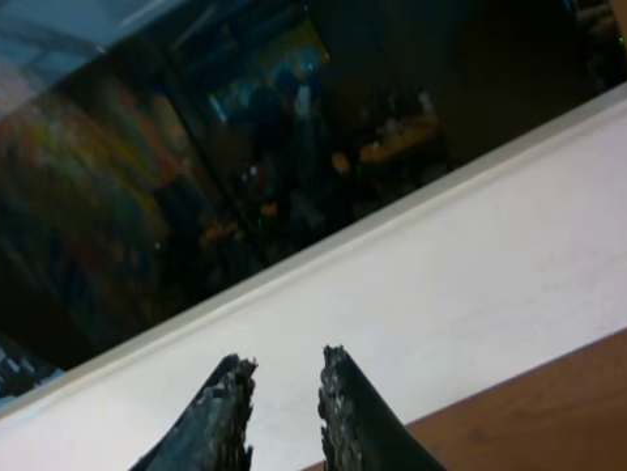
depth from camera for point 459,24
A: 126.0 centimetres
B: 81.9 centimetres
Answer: B
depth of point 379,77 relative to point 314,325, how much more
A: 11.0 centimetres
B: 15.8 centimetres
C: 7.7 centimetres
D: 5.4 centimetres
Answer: B
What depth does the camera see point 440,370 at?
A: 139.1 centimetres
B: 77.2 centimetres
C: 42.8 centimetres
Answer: B
